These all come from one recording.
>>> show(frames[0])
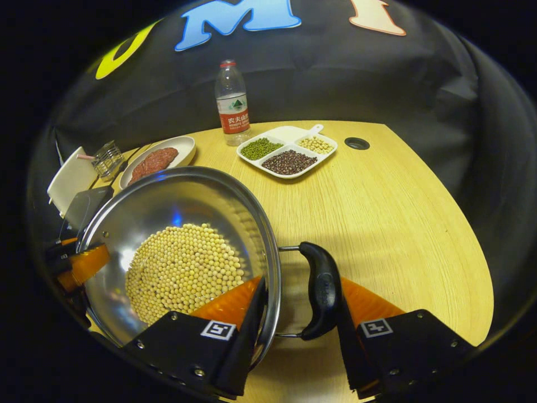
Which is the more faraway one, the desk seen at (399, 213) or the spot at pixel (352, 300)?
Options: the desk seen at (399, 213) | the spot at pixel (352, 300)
the desk seen at (399, 213)
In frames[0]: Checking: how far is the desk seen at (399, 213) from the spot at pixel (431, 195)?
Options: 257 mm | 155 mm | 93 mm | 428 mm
93 mm
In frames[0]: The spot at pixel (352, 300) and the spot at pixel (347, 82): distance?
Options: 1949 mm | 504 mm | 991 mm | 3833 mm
504 mm
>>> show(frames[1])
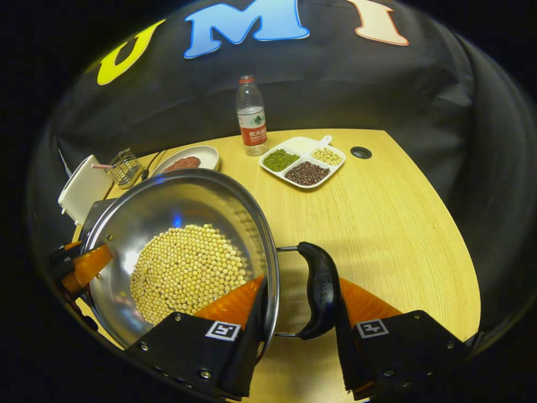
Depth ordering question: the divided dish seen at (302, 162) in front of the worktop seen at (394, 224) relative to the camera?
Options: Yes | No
No
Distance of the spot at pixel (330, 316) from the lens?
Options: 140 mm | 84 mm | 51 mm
84 mm
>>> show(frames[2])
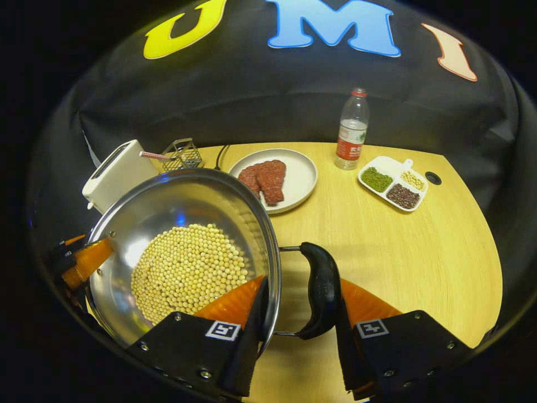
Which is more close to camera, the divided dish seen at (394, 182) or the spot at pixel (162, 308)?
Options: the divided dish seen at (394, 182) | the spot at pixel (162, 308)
the spot at pixel (162, 308)
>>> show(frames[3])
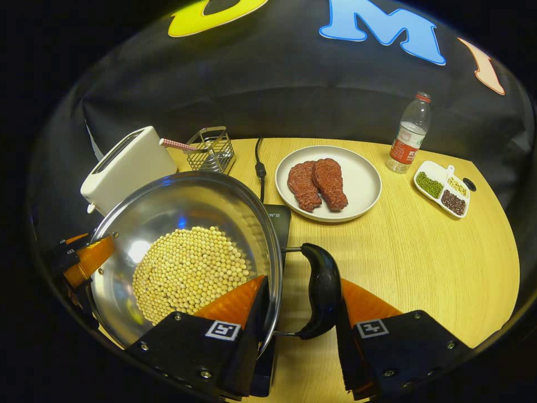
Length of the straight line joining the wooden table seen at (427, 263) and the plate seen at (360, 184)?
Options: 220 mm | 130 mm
220 mm
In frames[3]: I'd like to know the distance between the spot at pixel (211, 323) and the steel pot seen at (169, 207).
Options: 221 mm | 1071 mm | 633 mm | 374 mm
221 mm
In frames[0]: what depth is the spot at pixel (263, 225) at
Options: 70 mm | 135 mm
135 mm
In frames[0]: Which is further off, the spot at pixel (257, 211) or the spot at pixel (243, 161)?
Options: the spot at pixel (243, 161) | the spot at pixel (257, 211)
the spot at pixel (243, 161)
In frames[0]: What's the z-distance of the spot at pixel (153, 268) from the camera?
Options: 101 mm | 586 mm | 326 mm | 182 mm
182 mm
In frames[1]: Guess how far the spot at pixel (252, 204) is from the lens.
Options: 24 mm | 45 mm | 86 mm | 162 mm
162 mm
